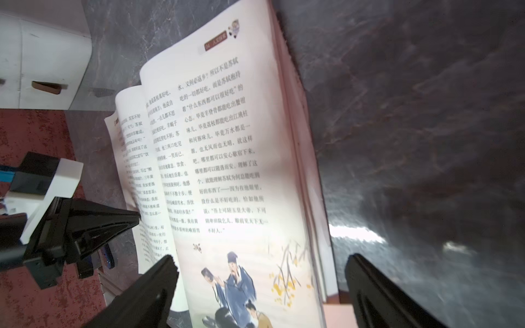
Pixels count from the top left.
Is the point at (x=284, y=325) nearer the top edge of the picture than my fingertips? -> no
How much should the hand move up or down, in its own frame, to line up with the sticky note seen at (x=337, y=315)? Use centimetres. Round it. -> down 7
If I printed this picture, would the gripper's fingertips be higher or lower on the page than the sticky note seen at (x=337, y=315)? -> higher
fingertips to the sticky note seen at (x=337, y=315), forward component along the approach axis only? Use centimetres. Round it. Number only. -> 1
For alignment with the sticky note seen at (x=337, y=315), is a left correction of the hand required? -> no
